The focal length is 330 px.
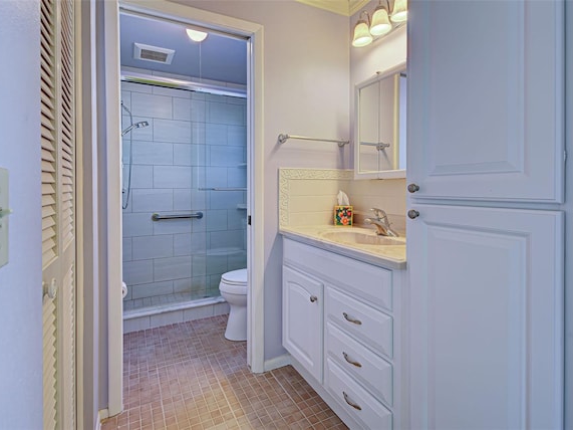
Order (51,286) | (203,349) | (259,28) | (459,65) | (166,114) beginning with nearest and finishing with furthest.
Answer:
(51,286), (459,65), (259,28), (203,349), (166,114)

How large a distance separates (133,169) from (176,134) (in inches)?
20.1

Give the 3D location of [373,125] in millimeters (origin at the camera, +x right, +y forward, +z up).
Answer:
(534, 2026, 549)

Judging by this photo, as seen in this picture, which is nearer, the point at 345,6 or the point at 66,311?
the point at 66,311

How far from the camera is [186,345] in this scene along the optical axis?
240 cm

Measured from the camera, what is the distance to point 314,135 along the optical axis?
2177mm

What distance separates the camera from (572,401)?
0.76 m

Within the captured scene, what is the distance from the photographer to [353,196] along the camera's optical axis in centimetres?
229

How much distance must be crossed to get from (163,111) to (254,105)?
155cm

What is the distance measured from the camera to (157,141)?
10.3 feet

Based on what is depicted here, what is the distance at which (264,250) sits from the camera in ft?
6.69

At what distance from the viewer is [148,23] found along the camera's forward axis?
2.31 m

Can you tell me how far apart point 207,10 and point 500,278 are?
189cm

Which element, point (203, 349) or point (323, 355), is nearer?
point (323, 355)

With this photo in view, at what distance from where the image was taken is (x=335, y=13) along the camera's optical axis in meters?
2.21

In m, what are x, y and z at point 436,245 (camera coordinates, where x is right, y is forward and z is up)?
(0.48, 1.05, -0.10)

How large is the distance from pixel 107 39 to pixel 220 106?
5.63 ft

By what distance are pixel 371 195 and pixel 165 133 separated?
2.09m

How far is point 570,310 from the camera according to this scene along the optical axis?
0.75 meters

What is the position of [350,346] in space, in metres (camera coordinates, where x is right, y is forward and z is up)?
(0.28, 1.43, -0.57)

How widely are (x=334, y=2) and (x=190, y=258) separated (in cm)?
247

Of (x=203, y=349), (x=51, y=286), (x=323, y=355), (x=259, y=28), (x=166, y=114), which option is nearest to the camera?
(x=51, y=286)

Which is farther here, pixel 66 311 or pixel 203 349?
pixel 203 349
